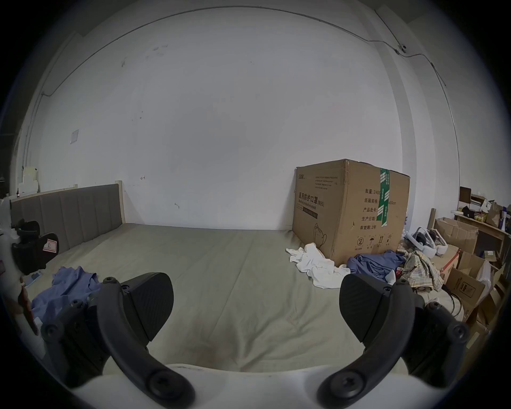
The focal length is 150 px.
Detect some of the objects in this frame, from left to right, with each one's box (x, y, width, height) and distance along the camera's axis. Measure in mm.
white cloth: [286, 243, 65, 45]; 518 mm
large cardboard box: [293, 159, 117, 107]; 550 mm

